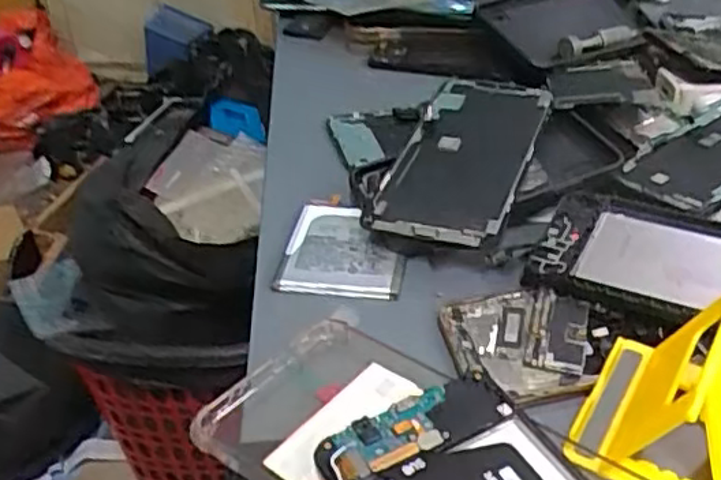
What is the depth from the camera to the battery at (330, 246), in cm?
40.7
